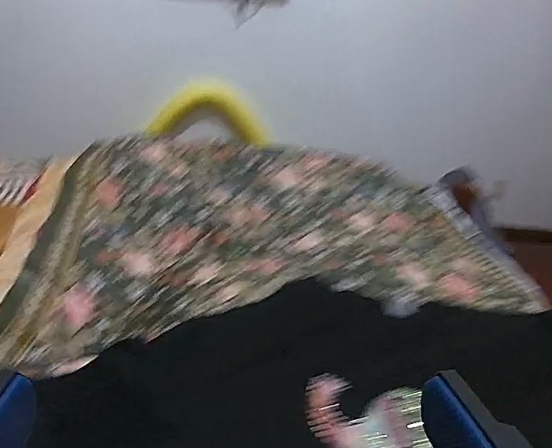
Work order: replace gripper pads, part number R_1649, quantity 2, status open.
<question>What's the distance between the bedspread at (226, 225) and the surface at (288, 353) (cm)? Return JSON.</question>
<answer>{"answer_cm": 35.4}</answer>
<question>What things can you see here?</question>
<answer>Floral fabric, black cloth, yellow arch, pale wall, blue-and-black gripper tips.</answer>
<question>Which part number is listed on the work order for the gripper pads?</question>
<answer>The part number listed is R_1649.</answer>
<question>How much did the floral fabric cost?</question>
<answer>The photo can't tell me what the fabric cost.</answer>
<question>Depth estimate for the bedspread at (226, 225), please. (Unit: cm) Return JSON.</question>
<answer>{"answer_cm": 71.9}</answer>
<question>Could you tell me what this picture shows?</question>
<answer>It's a blurry view of a floral-patterned fabric with black cloth in front of it, a yellow arched object behind it, and a pale wall in the background.</answer>
